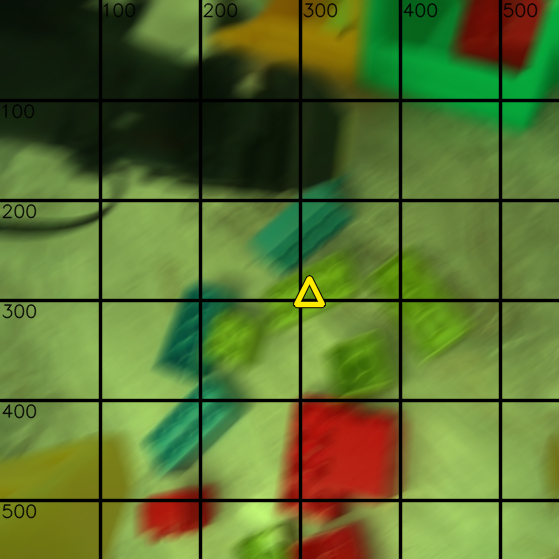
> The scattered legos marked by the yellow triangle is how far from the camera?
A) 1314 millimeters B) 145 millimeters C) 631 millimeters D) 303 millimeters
D
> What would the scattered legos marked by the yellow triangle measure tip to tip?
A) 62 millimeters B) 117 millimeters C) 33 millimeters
A
